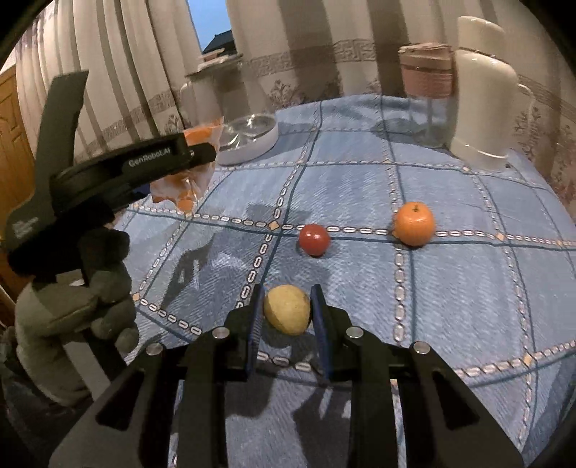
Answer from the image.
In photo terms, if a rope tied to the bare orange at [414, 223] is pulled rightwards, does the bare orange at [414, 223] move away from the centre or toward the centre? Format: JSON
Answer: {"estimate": "away from the centre"}
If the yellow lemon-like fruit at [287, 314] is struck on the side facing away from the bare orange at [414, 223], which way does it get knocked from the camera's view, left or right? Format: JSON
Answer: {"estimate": "right"}
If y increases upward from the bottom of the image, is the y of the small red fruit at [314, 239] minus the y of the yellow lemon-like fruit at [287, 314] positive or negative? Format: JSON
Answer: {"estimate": "positive"}
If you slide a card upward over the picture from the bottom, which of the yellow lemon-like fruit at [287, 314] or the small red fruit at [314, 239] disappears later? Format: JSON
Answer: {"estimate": "the small red fruit"}
